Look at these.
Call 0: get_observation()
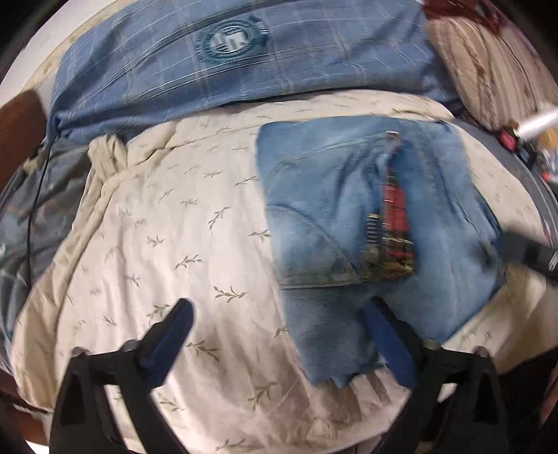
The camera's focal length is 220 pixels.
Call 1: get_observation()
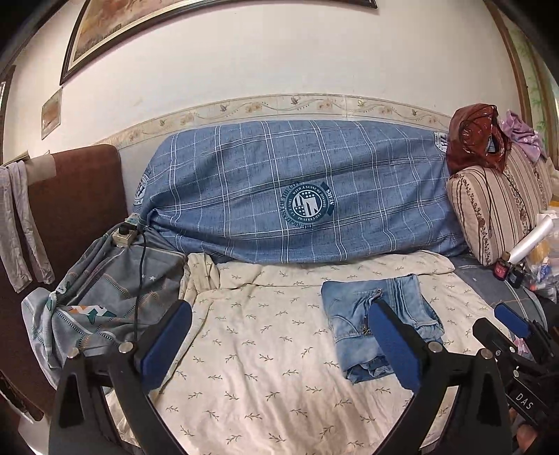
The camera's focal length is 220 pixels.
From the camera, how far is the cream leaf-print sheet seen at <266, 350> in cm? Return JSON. {"value_cm": 36.0}
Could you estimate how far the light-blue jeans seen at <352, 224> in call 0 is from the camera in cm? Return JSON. {"value_cm": 11.0}
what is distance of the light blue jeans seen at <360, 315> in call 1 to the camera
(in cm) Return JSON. {"value_cm": 34.8}
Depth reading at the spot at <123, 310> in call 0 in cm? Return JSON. {"value_cm": 15.2}
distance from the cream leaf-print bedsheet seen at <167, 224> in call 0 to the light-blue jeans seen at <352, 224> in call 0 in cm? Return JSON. {"value_cm": 18.4}
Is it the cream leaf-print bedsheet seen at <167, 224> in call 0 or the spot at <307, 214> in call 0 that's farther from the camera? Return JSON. {"value": "cream leaf-print bedsheet seen at <167, 224> in call 0"}
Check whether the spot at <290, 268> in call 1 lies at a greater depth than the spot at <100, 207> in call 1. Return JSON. {"value": false}
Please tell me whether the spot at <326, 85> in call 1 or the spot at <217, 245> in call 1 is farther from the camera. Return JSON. {"value": "spot at <326, 85> in call 1"}
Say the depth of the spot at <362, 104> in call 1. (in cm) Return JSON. {"value_cm": 76.4}
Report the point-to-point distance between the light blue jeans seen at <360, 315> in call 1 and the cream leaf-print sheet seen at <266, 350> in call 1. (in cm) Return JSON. {"value_cm": 18.4}
